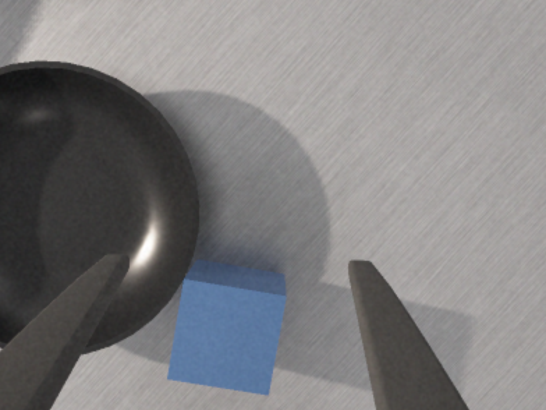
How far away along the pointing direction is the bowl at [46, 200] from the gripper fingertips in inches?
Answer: Roughly 4.1 in ahead of the tips.
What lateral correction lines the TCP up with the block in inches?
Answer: Estimate: 0.4 in to the left.
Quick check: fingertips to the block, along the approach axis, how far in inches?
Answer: Close to 2.1 in.
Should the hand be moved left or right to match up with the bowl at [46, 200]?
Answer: Left, judging by the image.
